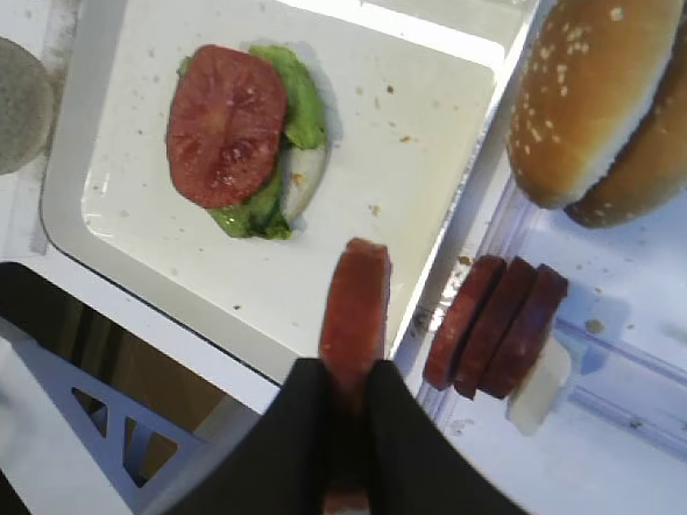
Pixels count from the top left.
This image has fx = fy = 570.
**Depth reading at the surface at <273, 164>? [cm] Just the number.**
29.6

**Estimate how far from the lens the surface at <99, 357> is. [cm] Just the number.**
145.9

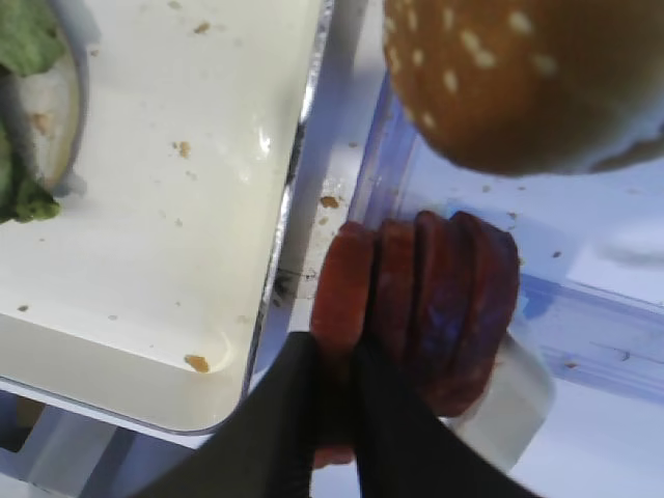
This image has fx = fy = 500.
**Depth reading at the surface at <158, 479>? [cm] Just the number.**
6.6

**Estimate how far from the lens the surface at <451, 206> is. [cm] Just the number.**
17.1

